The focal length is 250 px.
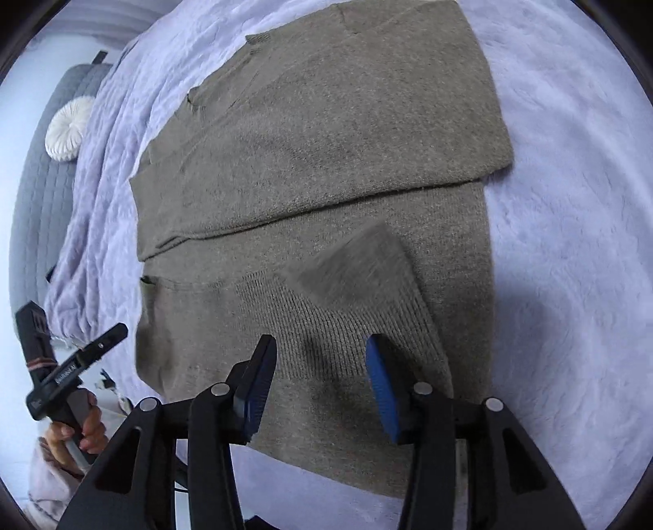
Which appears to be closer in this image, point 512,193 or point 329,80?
point 512,193

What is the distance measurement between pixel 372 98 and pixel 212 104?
195 millimetres

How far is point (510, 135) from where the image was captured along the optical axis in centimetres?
9.5

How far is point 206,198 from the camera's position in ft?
0.69

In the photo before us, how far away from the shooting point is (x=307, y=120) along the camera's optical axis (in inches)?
6.14

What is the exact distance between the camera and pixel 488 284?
4.18 inches

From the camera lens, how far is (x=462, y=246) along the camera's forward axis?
0.372ft

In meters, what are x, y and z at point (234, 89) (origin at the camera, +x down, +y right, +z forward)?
(-0.194, -0.089, 0.195)

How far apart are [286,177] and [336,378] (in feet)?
0.45

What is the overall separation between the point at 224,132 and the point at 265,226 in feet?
0.39

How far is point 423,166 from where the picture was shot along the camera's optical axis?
12.1 cm

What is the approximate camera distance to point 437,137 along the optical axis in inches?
4.56

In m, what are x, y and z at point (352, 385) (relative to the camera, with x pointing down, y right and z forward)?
(0.065, 0.019, 0.139)

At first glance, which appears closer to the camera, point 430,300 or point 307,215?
point 430,300

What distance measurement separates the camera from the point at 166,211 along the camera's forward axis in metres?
0.26

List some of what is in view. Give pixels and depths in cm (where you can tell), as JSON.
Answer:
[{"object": "grey headboard", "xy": [49, 184]}, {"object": "white round cushion", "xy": [69, 126]}, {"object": "ribbed cuff", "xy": [359, 277], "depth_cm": 13.9}]

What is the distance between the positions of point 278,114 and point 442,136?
12.6 centimetres

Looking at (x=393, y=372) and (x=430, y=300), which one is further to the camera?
(x=430, y=300)
